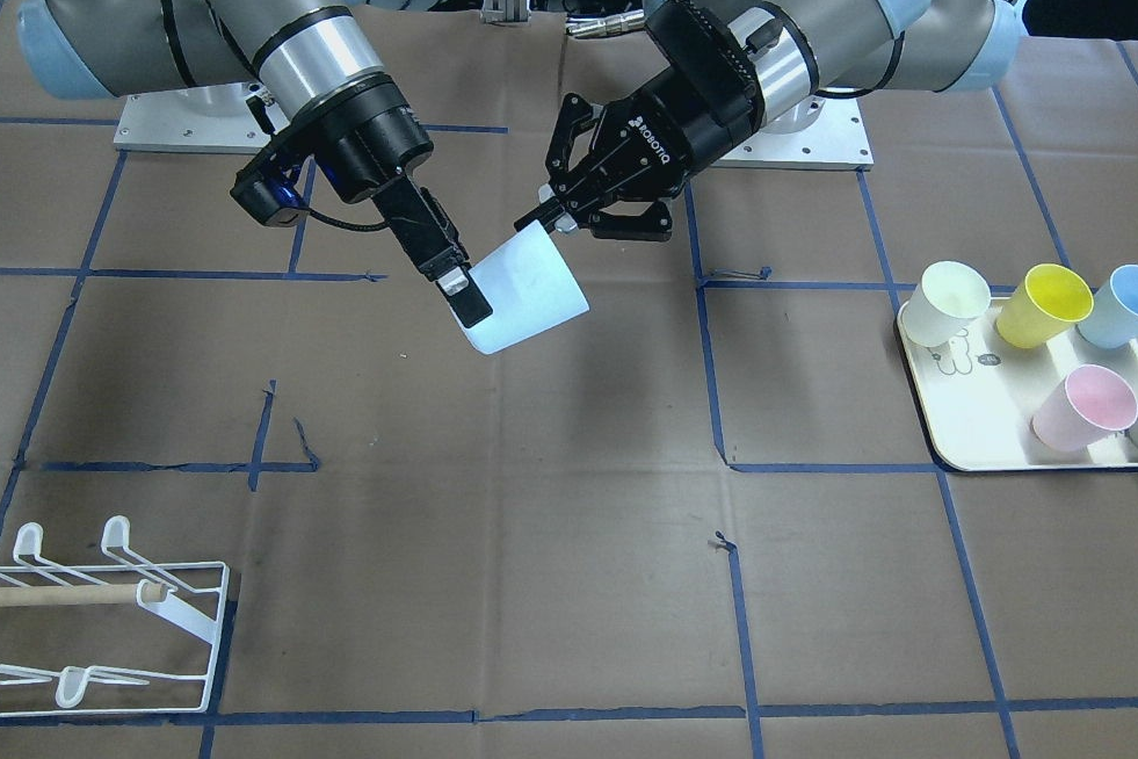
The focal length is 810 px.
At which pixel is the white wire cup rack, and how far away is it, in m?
(127, 634), 0.752 m
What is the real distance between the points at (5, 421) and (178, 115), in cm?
44.0
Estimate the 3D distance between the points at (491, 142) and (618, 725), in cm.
72.6
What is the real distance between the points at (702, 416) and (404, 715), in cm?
42.7
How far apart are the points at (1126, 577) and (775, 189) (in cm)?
58.6
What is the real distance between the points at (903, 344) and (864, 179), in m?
0.260
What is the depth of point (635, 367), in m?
0.921
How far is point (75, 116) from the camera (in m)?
1.067
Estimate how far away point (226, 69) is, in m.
0.617
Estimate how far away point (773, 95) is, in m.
0.559
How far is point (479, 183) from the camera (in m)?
1.039
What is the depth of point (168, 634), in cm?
75.2
